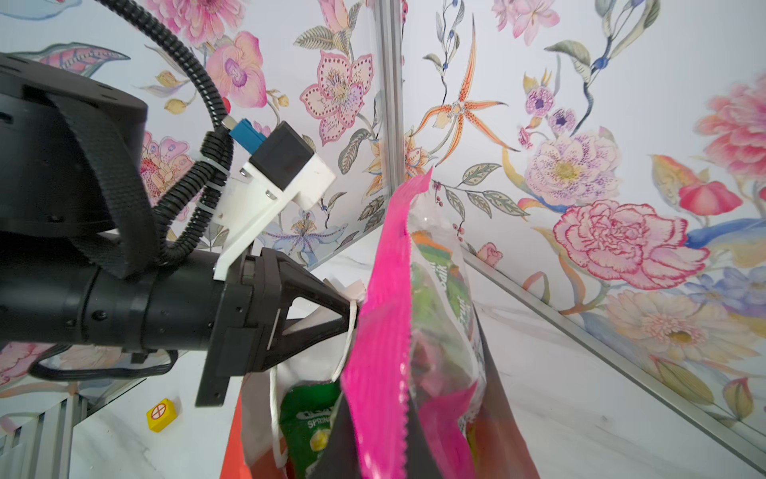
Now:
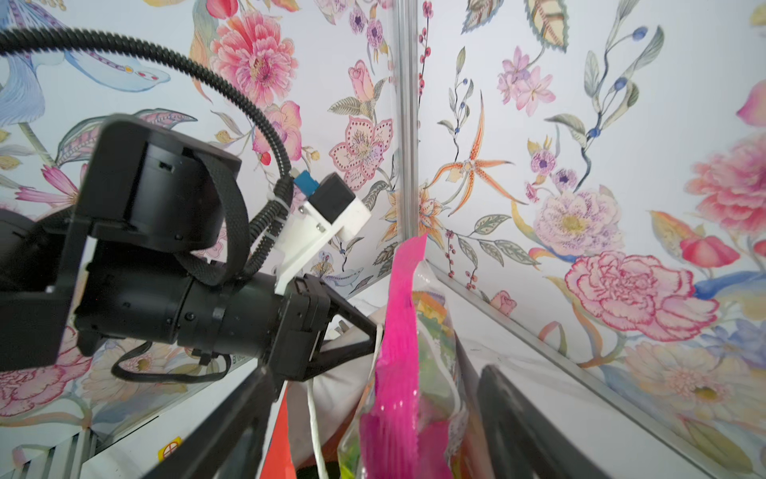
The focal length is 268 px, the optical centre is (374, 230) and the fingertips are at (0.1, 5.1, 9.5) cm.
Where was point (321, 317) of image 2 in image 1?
[270, 308]
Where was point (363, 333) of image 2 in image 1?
[333, 312]
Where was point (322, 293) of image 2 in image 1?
[273, 276]
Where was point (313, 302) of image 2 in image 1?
[257, 292]
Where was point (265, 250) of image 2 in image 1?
[199, 225]
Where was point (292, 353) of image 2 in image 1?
[236, 352]
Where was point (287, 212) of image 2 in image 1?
[224, 175]
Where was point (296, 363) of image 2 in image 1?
[242, 361]
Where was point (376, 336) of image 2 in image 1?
[349, 314]
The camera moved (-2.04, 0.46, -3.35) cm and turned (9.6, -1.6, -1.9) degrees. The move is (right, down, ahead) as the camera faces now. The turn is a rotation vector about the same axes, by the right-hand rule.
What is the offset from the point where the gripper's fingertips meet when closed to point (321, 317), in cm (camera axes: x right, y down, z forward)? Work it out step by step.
Same point in image 1: (270, 308)
Lens distortion: small
With the camera's turn undone = (270, 308) rotated by (-9.6, 1.6, 1.9) degrees = (269, 355)
Disparity in x = 269 − 321 = -52 px
Pixels from centre = 269 − 374 = -105 px
Depth = (focal length × move right − pixels from centre × move ahead) ÷ disparity = (268 × (-2.04) − (-105) × (-3.35)) ÷ (-52) = (-546.72 − 351.75) ÷ (-52) = -898.47 ÷ (-52) = 17.3 cm
Right of the camera ≈ -3.4 cm
Down from the camera ≈ 5.3 cm
From the fingertips = (right, down, depth) − fingertips = (-3.4, 5.3, 17.3) − (0.1, 5.1, 9.5) = (-3.5, 0.2, 7.8) cm
Would the fingertips close on that exact spot? no
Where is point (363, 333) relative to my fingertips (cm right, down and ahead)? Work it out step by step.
Same point in image 1: (333, 312)
Lens distortion: small
With the camera's turn undone = (333, 312) rotated by (-9.6, 1.6, 1.9) degrees = (334, 362)
Disparity in x = 334 − 363 = -29 px
Pixels from centre = 334 − 374 = -40 px
Depth = (focal length × move right − pixels from centre × move ahead) ÷ disparity = (268 × (-2.04) − (-40) × (-3.35)) ÷ (-29) = (-546.72 − 134) ÷ (-29) = -680.72 ÷ (-29) = 23.5 cm
Right of the camera ≈ -1.0 cm
Down from the camera ≈ 8.5 cm
From the fingertips = (right, down, depth) − fingertips = (-1.0, 8.5, 23.5) − (0.1, 5.1, 9.5) = (-1.1, 3.4, 14.0) cm
Would the fingertips close on that exact spot? no
